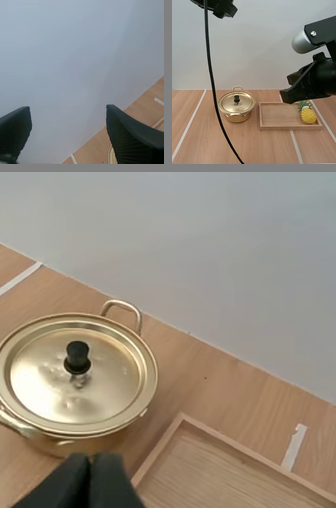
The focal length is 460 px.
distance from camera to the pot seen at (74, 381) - 455 millimeters.
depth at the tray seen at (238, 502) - 463 millimeters.
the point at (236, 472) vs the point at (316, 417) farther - The point at (316, 417).
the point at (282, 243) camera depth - 509 millimeters.
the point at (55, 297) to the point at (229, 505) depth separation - 202 millimeters.
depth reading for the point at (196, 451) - 498 millimeters.
